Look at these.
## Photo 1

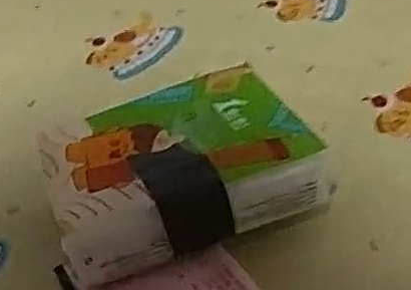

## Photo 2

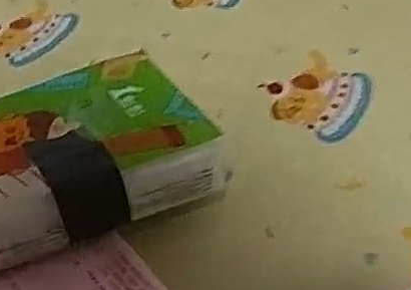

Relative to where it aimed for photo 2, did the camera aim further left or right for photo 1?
left
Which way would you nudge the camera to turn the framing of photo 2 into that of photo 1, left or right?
left
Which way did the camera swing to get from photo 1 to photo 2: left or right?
right
